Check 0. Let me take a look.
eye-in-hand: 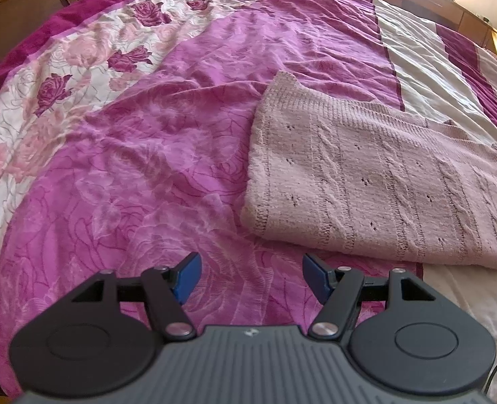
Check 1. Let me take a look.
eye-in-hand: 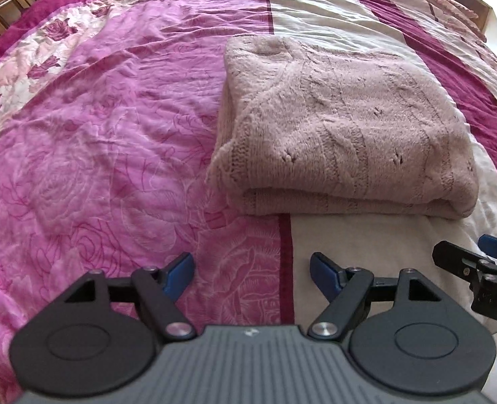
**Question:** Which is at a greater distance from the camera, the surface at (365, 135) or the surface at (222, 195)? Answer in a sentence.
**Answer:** Between the surface at (365, 135) and the surface at (222, 195), the one lying at greater depth is the surface at (222, 195).

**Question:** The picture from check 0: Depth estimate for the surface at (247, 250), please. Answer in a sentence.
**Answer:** The z-distance from the camera to the surface at (247, 250) is 18.8 cm.

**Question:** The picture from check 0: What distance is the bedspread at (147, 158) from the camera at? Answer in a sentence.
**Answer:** From where the picture was taken, the bedspread at (147, 158) is about 24.3 cm away.

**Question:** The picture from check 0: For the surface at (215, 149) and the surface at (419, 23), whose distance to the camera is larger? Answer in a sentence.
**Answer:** Comparing the surface at (215, 149) with the surface at (419, 23), the object at greater depth is the surface at (419, 23).

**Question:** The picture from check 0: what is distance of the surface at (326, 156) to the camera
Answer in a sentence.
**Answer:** As far as I can tell, the surface at (326, 156) is 23.5 cm from the camera.

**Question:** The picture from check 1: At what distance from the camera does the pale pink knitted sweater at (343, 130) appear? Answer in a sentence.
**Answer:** The distance between the lens and the pale pink knitted sweater at (343, 130) is 14.8 cm.

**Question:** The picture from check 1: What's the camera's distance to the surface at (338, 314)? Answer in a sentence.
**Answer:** The surface at (338, 314) lies at roughly 6.6 cm from the camera.

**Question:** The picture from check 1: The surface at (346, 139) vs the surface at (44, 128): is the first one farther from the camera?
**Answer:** No

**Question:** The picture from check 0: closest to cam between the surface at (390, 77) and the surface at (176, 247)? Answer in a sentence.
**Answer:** Weighing the surface at (390, 77) against the surface at (176, 247) for camera distance, the nearer is the surface at (176, 247).

